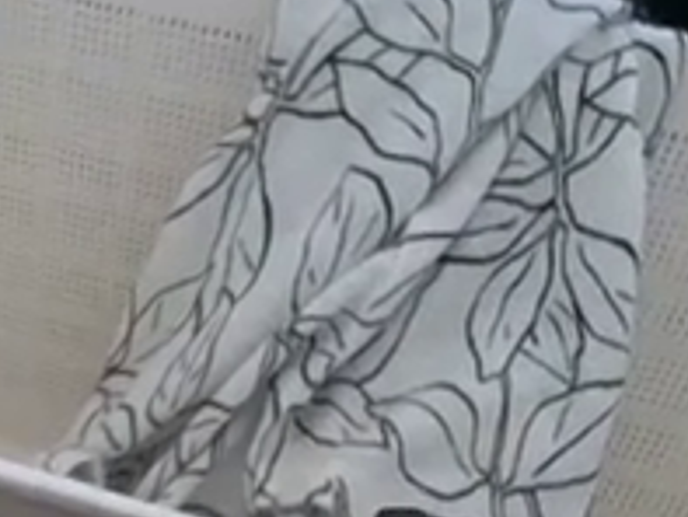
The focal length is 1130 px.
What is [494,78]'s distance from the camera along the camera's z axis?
386mm

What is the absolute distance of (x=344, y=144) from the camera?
1.281ft

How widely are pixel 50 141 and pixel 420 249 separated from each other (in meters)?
0.14

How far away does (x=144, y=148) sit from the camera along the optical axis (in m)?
0.42

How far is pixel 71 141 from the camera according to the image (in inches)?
16.45

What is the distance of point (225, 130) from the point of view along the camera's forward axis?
0.42 m

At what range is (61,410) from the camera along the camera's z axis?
1.489ft

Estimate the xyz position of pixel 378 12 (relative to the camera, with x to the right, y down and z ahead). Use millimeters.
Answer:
(9, -80, 390)

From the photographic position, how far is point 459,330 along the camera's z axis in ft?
1.26

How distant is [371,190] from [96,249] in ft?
0.37

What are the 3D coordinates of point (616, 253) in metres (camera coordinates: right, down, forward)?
(0.083, 0.000, 0.389)

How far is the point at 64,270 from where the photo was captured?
43.4 cm

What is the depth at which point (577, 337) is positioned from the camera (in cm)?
38.6

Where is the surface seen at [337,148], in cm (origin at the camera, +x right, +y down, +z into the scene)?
(-0.5, -3.6, 39.1)
